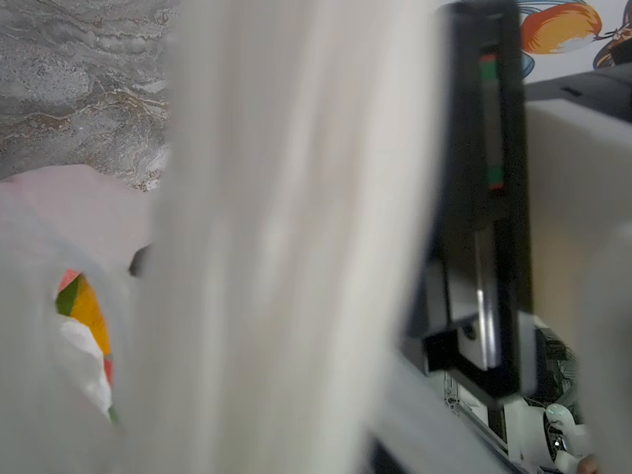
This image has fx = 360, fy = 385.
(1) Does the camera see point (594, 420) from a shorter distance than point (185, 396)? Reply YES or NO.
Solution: YES
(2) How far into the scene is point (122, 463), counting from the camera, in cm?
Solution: 6.5
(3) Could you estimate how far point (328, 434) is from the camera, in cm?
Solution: 7.9
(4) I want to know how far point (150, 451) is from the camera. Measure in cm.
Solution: 7.2
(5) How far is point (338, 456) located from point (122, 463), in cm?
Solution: 4.4
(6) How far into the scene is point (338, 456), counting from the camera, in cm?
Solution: 8.3
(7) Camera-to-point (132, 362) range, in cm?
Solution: 8.0
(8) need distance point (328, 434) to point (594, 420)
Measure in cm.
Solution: 4.8
